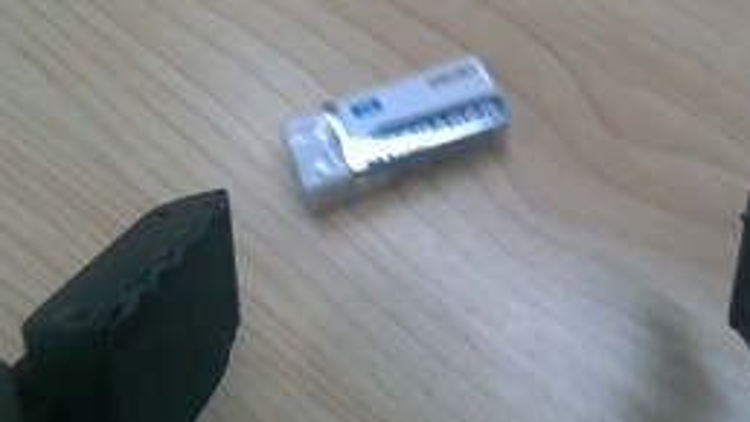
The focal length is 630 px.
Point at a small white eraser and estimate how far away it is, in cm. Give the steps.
Pixel: (402, 123)
Edge pixels: (294, 170), (495, 85)
Apparent span = sqrt((495 - 294)^2 + (170 - 85)^2) = 218 px
True span: about 4.4 cm
Distance = focal length * true span / apparent span = 630 * 4.4 / 218 = 12.7 cm
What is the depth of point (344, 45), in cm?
14.9
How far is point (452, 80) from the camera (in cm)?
13.0
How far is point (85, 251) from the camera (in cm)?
12.6
